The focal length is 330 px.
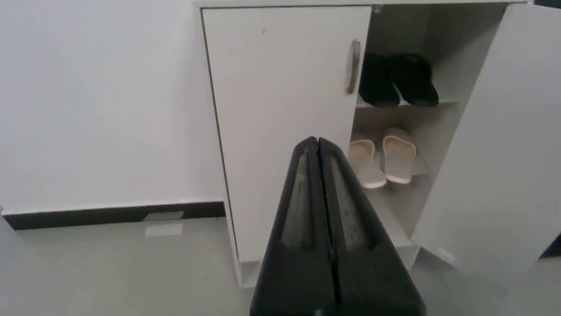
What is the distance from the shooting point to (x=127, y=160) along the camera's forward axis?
36.16 inches

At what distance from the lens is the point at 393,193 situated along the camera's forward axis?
38.96 inches

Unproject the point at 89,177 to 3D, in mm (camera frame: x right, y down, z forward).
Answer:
(-539, 54, 939)

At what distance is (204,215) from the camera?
42.23 inches

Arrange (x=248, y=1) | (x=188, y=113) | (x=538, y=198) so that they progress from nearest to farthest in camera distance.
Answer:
(x=248, y=1)
(x=538, y=198)
(x=188, y=113)

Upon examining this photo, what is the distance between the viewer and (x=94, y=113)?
82.0 centimetres

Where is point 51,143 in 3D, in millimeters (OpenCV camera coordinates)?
(-587, -36, 858)

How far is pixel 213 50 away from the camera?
1.627 feet

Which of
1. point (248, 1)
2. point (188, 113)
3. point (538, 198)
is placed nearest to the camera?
point (248, 1)

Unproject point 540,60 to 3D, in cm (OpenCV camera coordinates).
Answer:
(42.7, -16.1, 52.3)

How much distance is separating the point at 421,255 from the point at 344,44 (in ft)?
2.54

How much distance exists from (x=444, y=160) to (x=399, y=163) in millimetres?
104

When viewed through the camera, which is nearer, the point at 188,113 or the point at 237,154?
the point at 237,154

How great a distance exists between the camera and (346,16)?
0.49 meters

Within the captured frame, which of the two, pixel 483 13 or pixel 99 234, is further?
pixel 99 234

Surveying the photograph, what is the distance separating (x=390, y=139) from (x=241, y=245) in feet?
1.51

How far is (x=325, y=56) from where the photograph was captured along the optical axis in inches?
20.59

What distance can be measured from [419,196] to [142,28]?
0.76 metres

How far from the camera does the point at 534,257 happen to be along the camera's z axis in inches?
26.37

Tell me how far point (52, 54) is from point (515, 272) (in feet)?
3.72

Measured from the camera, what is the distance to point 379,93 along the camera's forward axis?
0.65 m

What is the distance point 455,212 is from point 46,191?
1.10m
